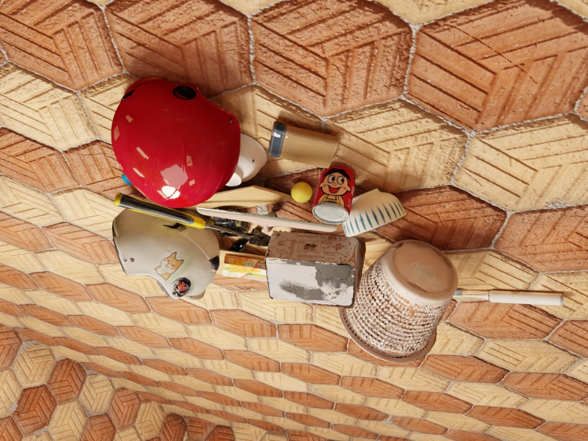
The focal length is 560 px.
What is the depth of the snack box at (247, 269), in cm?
138.8
